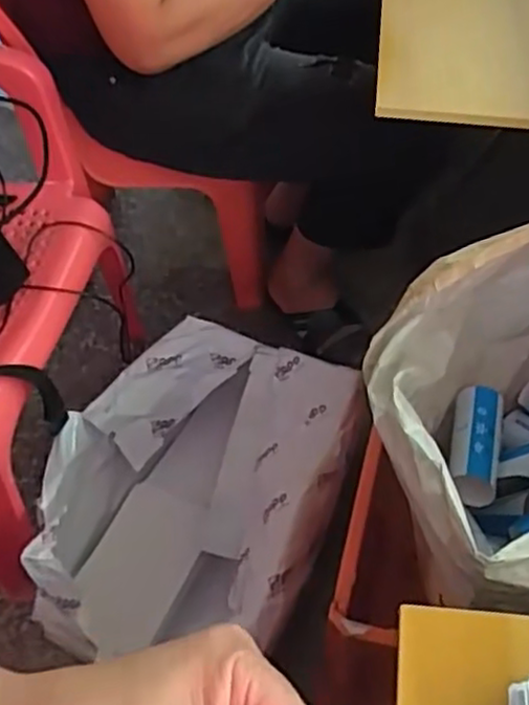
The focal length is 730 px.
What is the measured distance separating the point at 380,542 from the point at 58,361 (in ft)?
1.949

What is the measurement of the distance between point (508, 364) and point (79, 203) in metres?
0.584

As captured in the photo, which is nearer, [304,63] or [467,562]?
[467,562]

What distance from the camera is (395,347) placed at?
0.649 m

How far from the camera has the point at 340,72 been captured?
3.009 feet

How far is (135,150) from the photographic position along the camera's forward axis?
1.021m

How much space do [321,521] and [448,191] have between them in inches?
19.74

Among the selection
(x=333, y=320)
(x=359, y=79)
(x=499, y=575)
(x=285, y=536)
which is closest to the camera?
(x=499, y=575)

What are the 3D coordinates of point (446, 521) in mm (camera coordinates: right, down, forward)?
(127, 116, 494)

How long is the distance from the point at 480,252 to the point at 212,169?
0.512 metres

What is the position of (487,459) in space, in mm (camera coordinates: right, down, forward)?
(220, 105, 696)

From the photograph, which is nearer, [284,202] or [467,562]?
[467,562]

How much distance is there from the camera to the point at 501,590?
467 mm

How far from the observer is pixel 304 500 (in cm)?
83.4

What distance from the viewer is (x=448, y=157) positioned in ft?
3.192

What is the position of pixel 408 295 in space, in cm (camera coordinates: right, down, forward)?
(13.0, -5.1, 64.0)

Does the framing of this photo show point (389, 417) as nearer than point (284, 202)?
Yes

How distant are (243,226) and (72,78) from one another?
368 millimetres

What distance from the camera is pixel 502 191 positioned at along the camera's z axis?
1.006m

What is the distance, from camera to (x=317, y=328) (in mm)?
1254

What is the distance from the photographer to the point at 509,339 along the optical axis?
0.784 m

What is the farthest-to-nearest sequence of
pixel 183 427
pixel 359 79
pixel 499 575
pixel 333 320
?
pixel 333 320 → pixel 183 427 → pixel 359 79 → pixel 499 575

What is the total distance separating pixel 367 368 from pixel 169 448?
1.467ft
